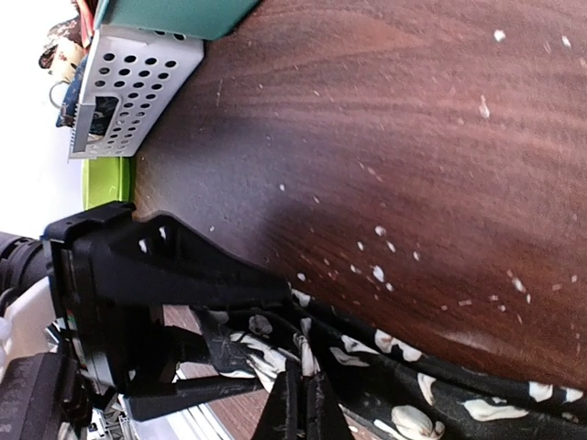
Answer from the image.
Which side of the fingers is the white basket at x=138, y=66 on, and how far over?
A) 11.4 cm to the left
B) 11.4 cm to the right

A) 11.4 cm to the left

The white basket: how far above or below the gripper axis, as the wrist camera sees it?
A) 11.2 cm down
B) 11.2 cm up

B) 11.2 cm up

